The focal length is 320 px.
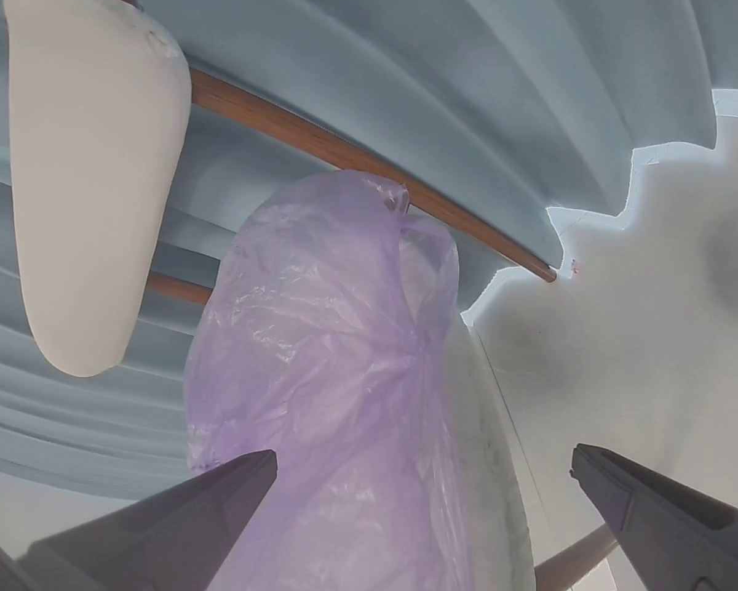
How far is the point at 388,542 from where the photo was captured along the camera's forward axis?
0.114 metres

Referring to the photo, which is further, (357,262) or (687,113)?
(687,113)

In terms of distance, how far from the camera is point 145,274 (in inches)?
14.86

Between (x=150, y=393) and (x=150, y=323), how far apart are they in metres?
0.286

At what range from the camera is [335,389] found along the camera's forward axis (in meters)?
0.164

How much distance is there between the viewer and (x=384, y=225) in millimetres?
200

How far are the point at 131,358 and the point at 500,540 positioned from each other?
25.94 inches

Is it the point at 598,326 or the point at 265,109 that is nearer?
the point at 265,109

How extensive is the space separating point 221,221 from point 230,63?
226mm

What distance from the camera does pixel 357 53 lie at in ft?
1.019

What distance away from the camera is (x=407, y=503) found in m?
0.116

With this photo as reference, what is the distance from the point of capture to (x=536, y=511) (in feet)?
1.470

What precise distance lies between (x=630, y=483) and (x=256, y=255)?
221 millimetres

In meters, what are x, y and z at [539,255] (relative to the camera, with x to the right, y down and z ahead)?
(0.291, -0.070, 0.496)

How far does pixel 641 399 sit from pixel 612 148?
39.9cm

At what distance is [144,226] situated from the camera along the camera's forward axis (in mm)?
321

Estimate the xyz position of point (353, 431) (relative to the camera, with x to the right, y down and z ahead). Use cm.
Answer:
(-0.8, 6.4, 14.4)

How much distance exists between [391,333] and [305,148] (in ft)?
0.752

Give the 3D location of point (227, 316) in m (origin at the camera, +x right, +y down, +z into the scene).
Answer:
(-0.096, 0.014, 0.210)

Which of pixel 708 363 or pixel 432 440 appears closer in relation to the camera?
pixel 432 440

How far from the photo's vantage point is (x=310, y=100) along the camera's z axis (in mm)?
275

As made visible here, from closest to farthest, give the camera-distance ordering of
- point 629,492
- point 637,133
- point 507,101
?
point 629,492, point 507,101, point 637,133

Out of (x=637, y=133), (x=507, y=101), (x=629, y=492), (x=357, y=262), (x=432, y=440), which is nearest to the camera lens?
(x=629, y=492)
